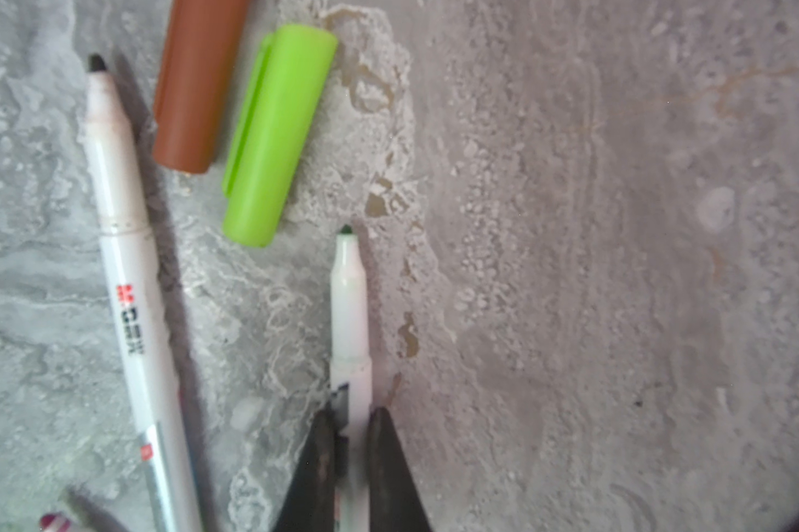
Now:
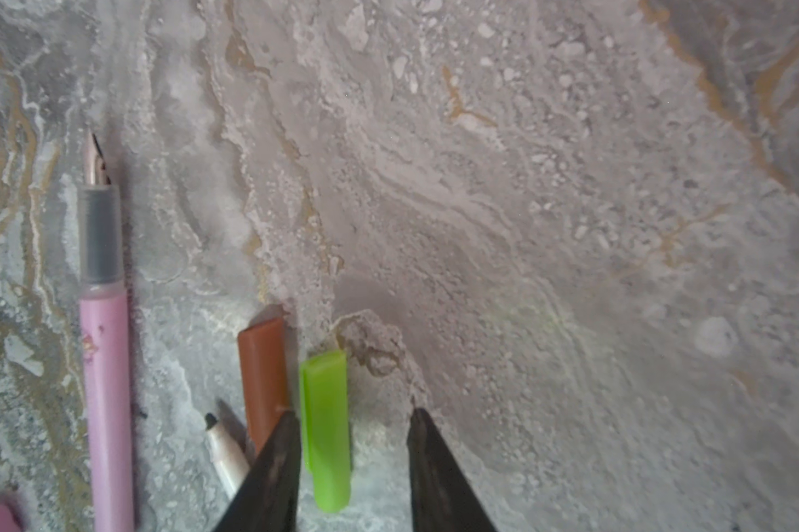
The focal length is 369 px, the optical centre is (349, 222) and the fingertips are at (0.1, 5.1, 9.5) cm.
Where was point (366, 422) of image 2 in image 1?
[321, 165]
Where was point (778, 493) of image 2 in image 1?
[686, 380]
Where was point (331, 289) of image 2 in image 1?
out of view
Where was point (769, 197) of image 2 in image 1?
out of view
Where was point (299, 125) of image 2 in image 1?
out of view
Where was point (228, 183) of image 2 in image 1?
out of view
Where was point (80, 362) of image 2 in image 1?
out of view
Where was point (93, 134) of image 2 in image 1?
out of view
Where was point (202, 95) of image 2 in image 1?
out of view
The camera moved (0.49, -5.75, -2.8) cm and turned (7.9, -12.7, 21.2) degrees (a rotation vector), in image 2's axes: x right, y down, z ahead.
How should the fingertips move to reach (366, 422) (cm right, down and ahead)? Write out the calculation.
In image 1: (321, 165)
Lens distortion: small
With the camera's turn undone = (321, 165) rotated by (-7.9, 12.7, -21.2) degrees = (392, 214)
Shift in y = 214 - 422 = -208 px
Pixels from centre = 214 - 222 = -8 px
Depth = (focal length · move down - pixels from centre · move ahead) / shift = (369 · (-5.75) - (-8) · (-2.8)) / (-208) = (-2121.75 - 22.4) / (-208) = -2144.15 / (-208) = 10.3 cm
Right of the camera ≈ 0.5 cm
Down from the camera ≈ 5.2 cm
Offset = (right, down, depth) - fingertips = (0.5, 5.2, 10.3) - (0.1, 5.1, 9.5) = (0.4, 0.1, 0.8) cm
Is that point where the fingertips would close? maybe
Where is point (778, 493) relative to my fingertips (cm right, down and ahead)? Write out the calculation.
In image 1: (686, 380)
Lens distortion: small
With the camera's turn undone = (686, 380) rotated by (-7.9, 12.7, -21.2) degrees = (972, 298)
Shift in y = 298 - 493 = -195 px
Pixels from centre = 298 - 222 = 76 px
Depth = (focal length · move down - pixels from centre · move ahead) / shift = (369 · (-5.75) - 76 · (-2.8)) / (-195) = (-2121.75 - (-212.8)) / (-195) = -1908.95 / (-195) = 9.8 cm
Right of the camera ≈ 11.4 cm
Down from the camera ≈ 6.8 cm
Offset = (right, down, depth) - fingertips = (11.4, 6.8, 9.8) - (0.1, 5.1, 9.5) = (11.3, 1.7, 0.3) cm
Is that point where the fingertips would close? no
